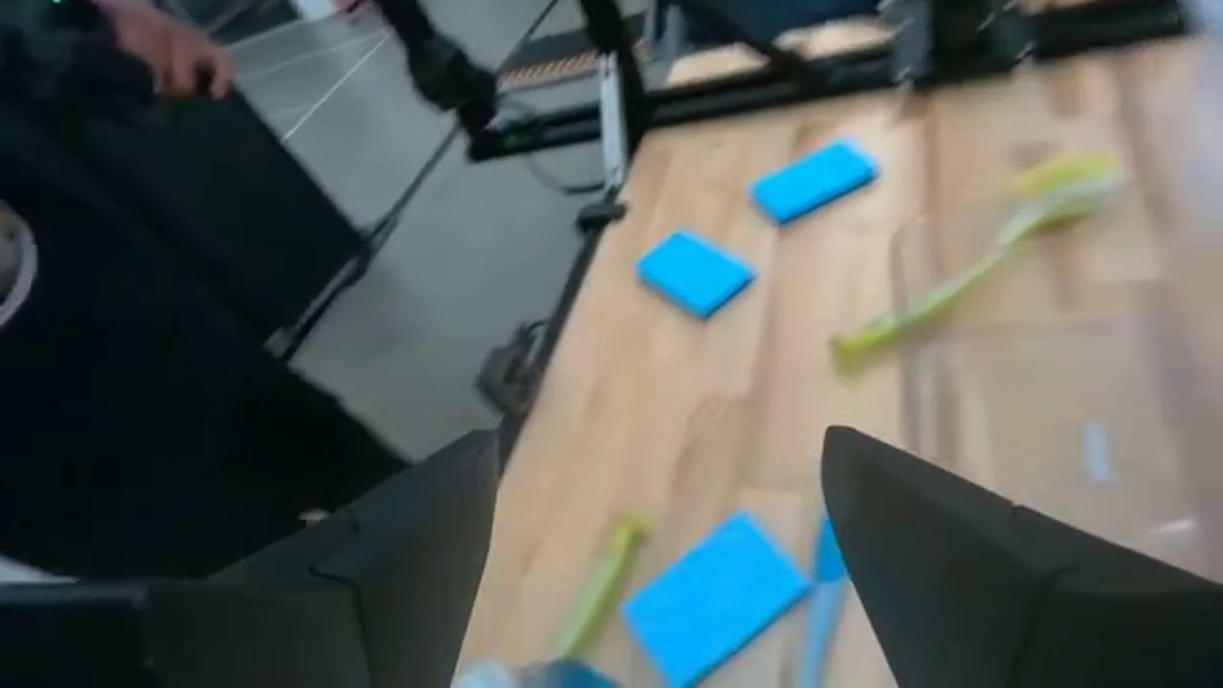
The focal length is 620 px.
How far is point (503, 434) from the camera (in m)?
0.540
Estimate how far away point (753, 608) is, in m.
0.367
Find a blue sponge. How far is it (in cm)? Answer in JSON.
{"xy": [834, 171], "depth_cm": 59.9}
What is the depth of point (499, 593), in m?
0.449
